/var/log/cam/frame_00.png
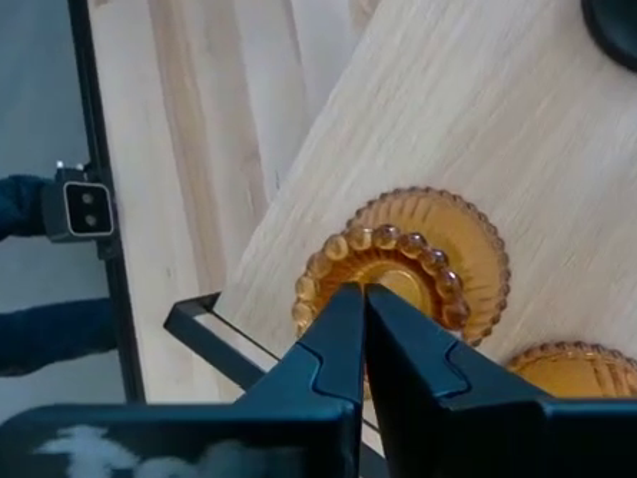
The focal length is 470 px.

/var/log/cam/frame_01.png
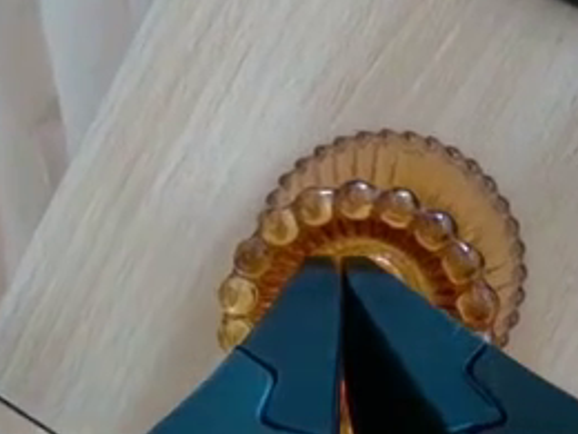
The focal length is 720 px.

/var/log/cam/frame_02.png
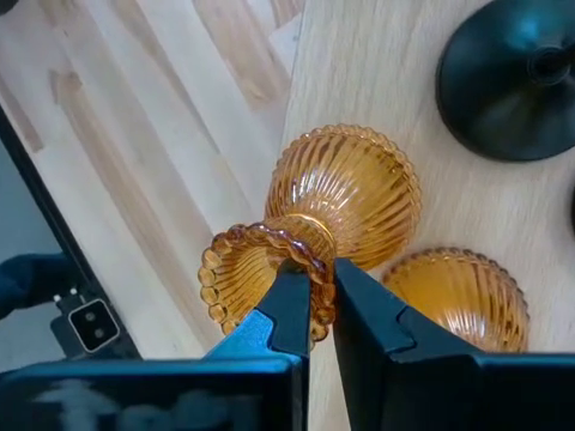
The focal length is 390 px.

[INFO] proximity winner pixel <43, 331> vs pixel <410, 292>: pixel <410, 292>
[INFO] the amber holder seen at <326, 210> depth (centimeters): 12.6
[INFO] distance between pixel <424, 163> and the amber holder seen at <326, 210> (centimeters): 7.3
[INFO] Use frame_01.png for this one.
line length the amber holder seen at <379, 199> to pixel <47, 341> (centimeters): 11.5
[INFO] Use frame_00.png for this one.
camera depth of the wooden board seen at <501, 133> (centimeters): 17.4
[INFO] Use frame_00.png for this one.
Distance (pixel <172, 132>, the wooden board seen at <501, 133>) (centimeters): 28.9
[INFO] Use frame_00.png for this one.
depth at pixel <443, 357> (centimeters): 7.0
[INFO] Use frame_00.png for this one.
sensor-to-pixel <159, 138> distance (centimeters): 39.1
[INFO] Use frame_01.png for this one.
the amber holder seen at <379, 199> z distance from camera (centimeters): 13.7
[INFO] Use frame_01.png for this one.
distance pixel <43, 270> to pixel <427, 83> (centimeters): 11.7
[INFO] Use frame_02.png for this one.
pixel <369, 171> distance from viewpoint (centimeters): 13.2
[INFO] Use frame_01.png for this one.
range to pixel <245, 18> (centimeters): 19.2
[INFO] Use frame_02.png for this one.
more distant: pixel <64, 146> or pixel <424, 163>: pixel <64, 146>
